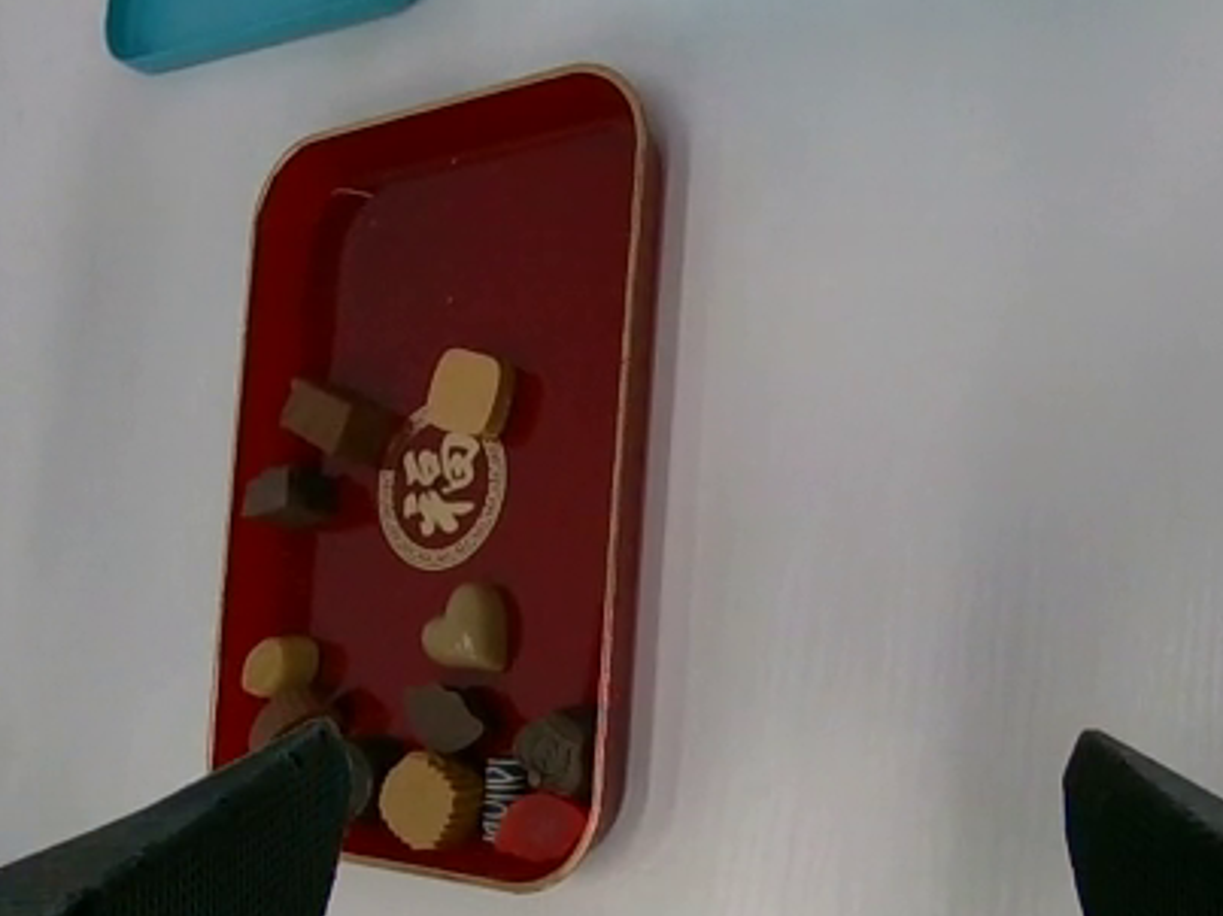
Question: Assess: is the cream heart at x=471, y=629 narrow enough for a finger spread of 6 centimeters?
Answer: Yes.

Question: To get the tray at x=487, y=219 onto the cream heart, is the required image direction down or up?
Answer: Down.

